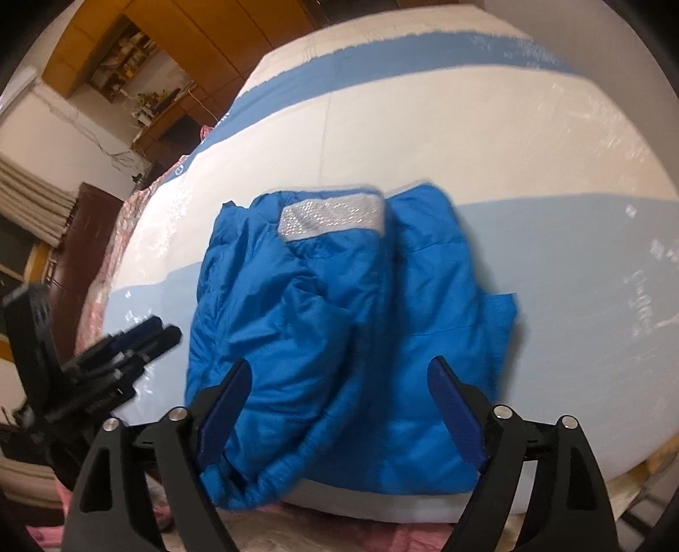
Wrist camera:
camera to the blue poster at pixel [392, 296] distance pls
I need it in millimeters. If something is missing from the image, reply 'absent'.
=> absent
How far is the bed at pixel [530, 148] from me, looking through this camera in millimeters? If something is missing from the image, reply 'absent'.
=> About 247 millimeters.
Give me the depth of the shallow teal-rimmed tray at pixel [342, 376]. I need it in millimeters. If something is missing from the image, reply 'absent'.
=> absent
